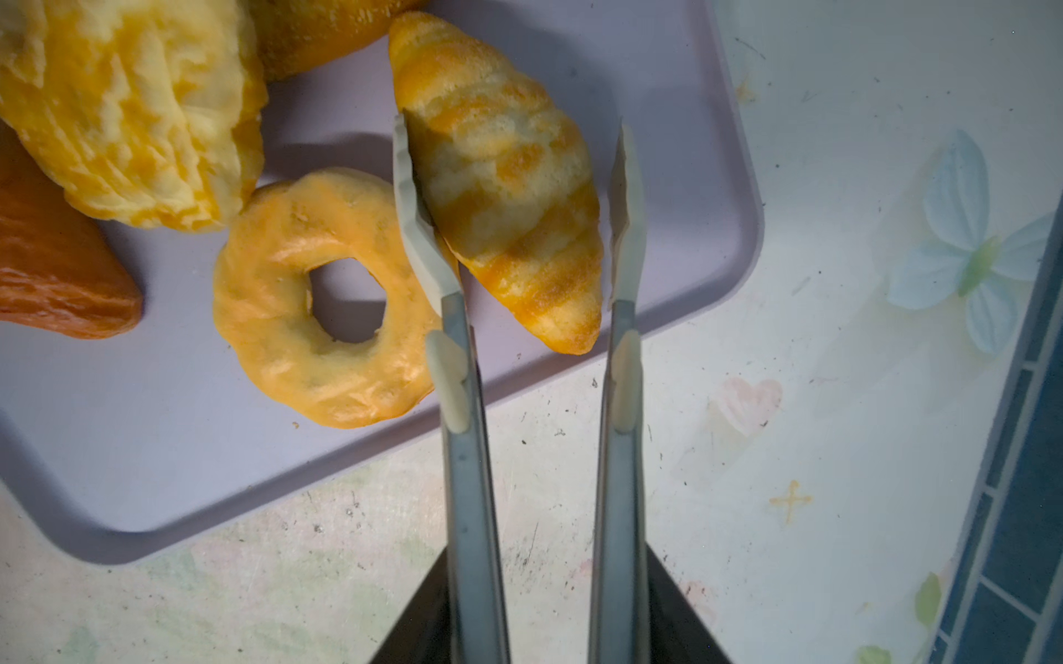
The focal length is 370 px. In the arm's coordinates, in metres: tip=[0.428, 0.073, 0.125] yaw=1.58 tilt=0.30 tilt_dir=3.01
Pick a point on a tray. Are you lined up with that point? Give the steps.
Tray: pixel (145, 444)
Going straight down, the gripper lands at: (527, 409)
Gap right in the picture ≈ -0.194 m
Gap up in the picture ≈ -0.012 m
Picture right, in the arm's axes = (cos(yaw), sin(yaw)) = (cos(1.58), sin(1.58)) = (-0.009, 1.000)
Picture up, in the arm's axes = (-sin(yaw), cos(yaw)) = (-1.000, -0.009)
Move = gap right × picture right + gap up × picture up = -0.194 × (-0.009, 1.000) + (-0.012) × (-1.000, -0.009) = (0.014, -0.194) m
New position = tip + move = (0.428, 0.073) + (0.014, -0.194) = (0.442, -0.121) m
Distance to move = √(0.014² + (-0.194)²) = 0.195 m
Lined up (within 0.02 m)? 0.195 ≥ 0.02, so no
